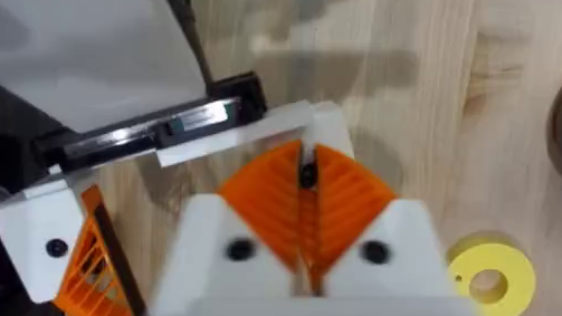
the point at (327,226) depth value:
151 millimeters
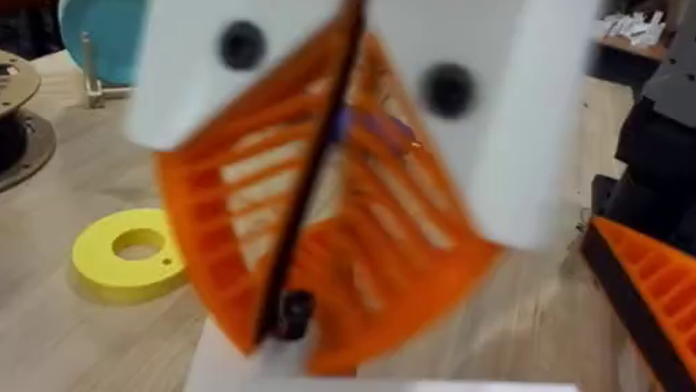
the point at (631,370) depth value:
356 millimeters
